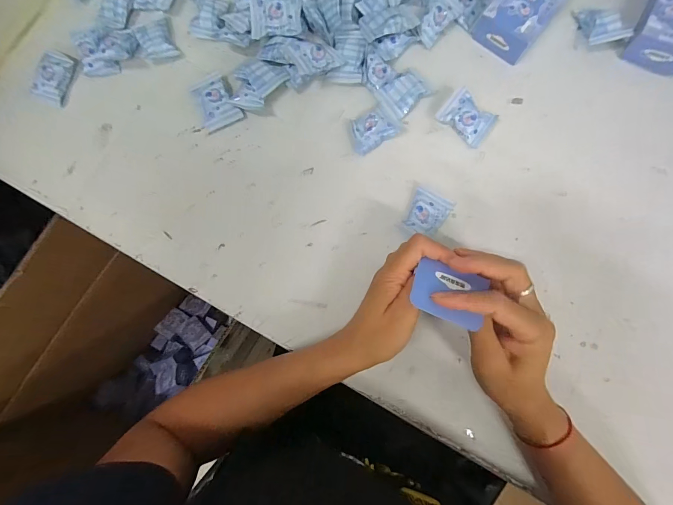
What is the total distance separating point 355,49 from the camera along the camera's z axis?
1.264 ft

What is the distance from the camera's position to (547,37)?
396mm

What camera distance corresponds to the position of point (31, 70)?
0.394 m

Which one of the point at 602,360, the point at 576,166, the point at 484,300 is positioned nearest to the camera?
the point at 484,300

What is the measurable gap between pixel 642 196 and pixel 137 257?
57.0 cm

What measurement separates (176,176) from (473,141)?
1.124 feet

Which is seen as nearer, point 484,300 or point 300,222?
point 484,300

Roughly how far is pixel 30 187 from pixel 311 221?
328 millimetres

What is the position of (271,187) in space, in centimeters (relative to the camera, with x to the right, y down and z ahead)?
(-7.4, -7.4, 37.8)

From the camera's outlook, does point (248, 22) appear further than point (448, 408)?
Yes

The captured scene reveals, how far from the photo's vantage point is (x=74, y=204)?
15.12 inches

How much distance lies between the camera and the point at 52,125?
39.7 cm

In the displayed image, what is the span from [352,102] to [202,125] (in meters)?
0.178

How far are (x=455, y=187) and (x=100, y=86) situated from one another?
1.452ft

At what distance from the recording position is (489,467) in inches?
12.86

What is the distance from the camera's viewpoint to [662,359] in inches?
13.44

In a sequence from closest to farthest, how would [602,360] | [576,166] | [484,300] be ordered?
1. [484,300]
2. [602,360]
3. [576,166]

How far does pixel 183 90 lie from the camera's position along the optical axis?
39.8cm

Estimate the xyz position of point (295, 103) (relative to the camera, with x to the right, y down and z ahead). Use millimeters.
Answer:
(-49, -175, 392)

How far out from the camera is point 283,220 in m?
0.374

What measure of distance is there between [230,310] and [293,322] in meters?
0.070

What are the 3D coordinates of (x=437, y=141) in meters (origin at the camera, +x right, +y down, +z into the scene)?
(0.116, -0.127, 0.381)

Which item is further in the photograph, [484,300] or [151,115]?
[151,115]
